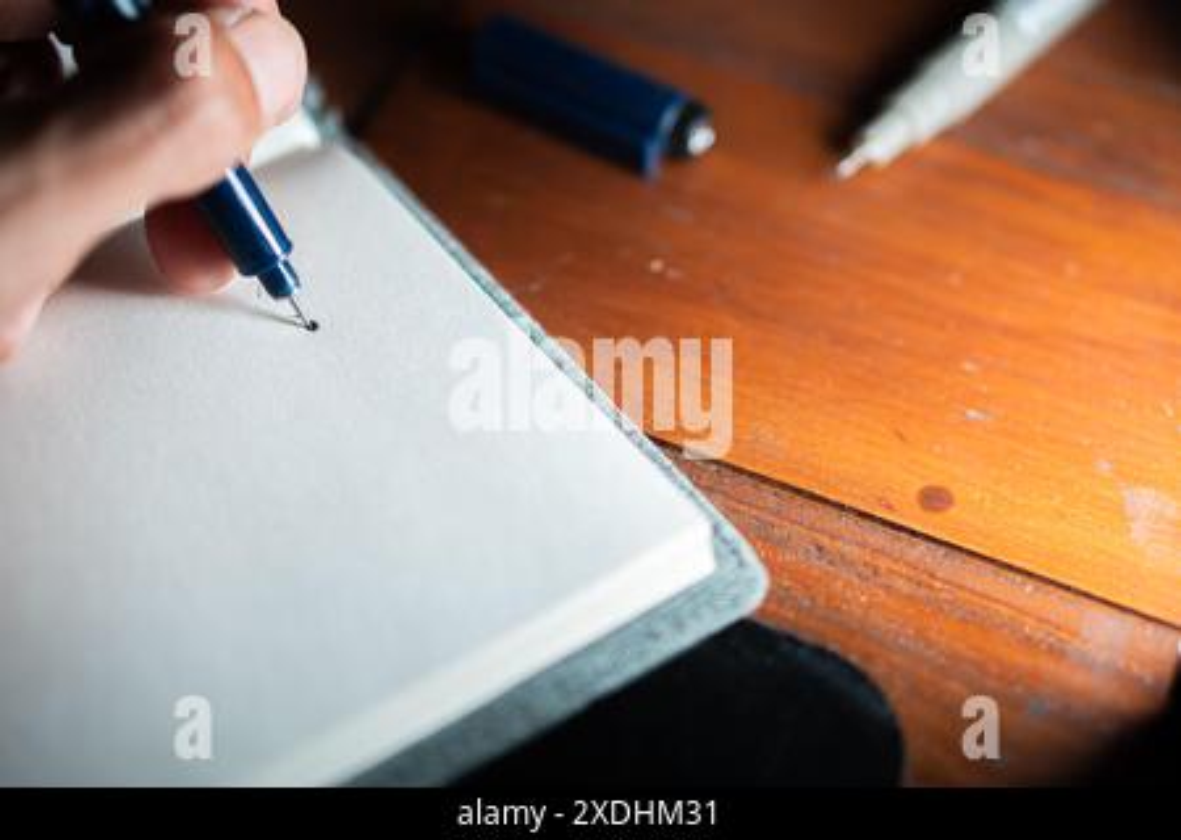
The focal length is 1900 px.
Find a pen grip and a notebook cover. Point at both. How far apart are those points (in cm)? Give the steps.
Pen grip: at (245, 224), depth: about 36.3 cm
Notebook cover: at (604, 652), depth: about 34.9 cm
Offset in the image plane: about 10.5 cm
Depth offset = 36.3 - 34.9 = 1.4 cm
Straight-line distance = sqrt(offset in the image plane^2 + depth offset^2) = sqrt(10.5^2 + 1.4^2) = 10.6 cm
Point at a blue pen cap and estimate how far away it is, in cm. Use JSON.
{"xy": [589, 95], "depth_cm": 43.4}
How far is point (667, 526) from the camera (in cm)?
34.8
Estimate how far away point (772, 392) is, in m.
0.394
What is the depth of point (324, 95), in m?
0.444
